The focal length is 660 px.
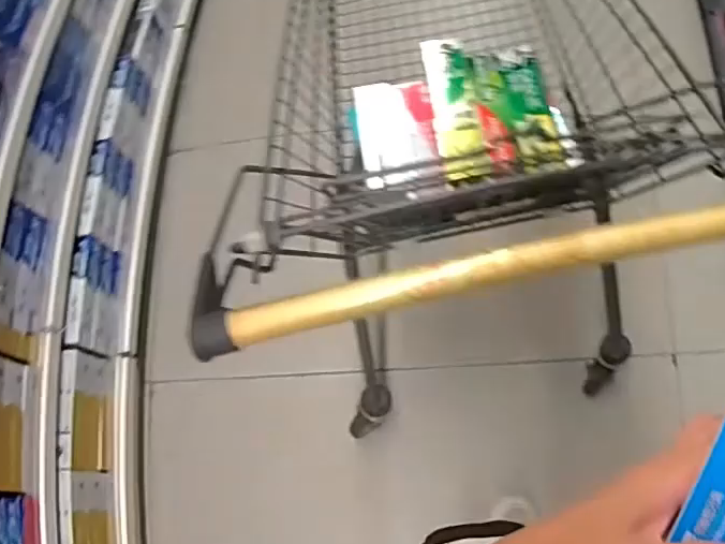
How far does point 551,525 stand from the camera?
0.310 meters

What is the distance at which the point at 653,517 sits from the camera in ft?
0.899

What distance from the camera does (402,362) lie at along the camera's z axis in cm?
138.4

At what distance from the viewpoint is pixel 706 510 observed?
24.2 centimetres

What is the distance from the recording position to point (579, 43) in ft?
3.027

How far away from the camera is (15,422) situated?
1078 mm

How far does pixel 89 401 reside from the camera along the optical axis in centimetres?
128.9
